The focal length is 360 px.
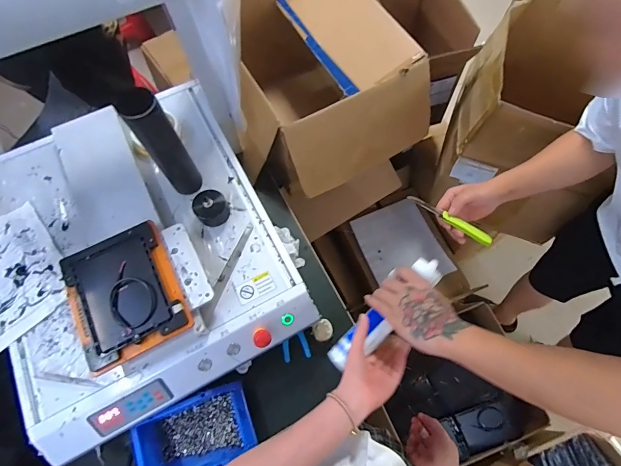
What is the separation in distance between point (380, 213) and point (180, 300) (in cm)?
94.0

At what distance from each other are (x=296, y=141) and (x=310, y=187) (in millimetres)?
128

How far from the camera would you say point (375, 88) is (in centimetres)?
78.4

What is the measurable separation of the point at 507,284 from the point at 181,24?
1.54 meters

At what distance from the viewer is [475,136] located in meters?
0.87

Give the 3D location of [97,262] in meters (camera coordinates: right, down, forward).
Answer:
(-0.341, 0.048, 0.601)

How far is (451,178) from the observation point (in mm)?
1011

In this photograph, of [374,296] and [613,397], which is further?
[374,296]

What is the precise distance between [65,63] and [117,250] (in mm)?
970

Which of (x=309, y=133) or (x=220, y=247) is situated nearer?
(x=220, y=247)

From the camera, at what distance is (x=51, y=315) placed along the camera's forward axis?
0.63 m

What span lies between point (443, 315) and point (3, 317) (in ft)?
2.35

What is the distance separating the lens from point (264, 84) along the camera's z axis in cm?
116.0

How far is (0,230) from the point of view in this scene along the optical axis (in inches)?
27.22

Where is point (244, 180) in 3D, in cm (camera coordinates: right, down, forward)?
(-12.9, -10.4, 72.0)

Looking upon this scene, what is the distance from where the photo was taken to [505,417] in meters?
1.09

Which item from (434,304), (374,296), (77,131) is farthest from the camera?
(77,131)

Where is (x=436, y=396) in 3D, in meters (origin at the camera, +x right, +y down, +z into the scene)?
(0.399, 0.514, 1.113)

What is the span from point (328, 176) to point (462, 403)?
2.739ft

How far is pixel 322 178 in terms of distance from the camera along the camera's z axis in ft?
2.82

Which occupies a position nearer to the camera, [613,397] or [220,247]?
[613,397]

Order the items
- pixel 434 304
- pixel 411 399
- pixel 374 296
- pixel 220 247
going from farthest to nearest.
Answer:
pixel 411 399 > pixel 220 247 > pixel 374 296 > pixel 434 304

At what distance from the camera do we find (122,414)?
58.3 centimetres
